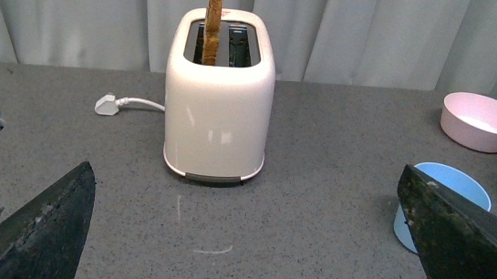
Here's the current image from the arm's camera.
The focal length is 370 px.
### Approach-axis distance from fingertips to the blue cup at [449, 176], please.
9.2 inches.

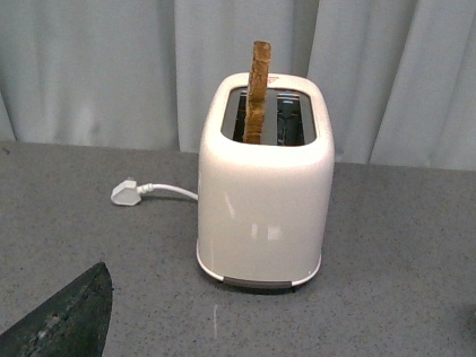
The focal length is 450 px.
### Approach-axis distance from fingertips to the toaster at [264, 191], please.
10.8 inches.

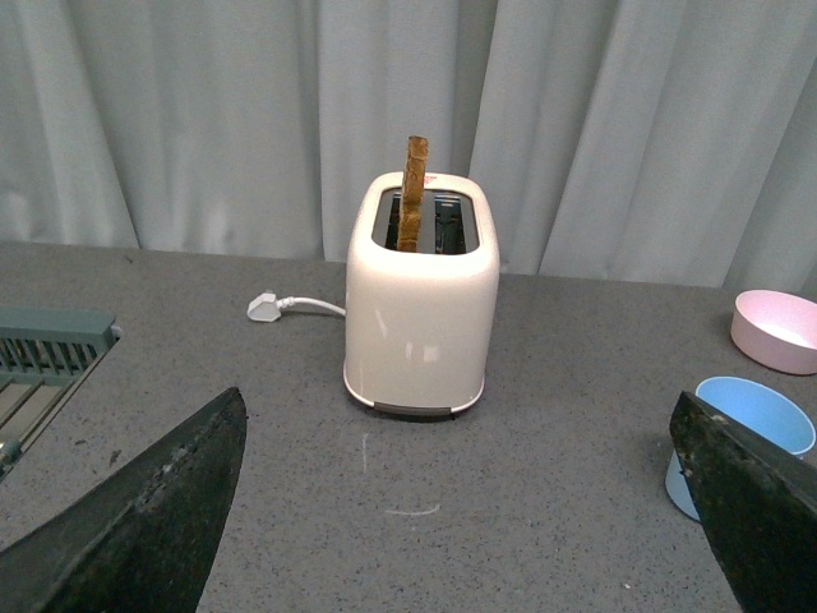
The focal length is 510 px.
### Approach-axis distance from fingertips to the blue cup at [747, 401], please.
9.4 inches.

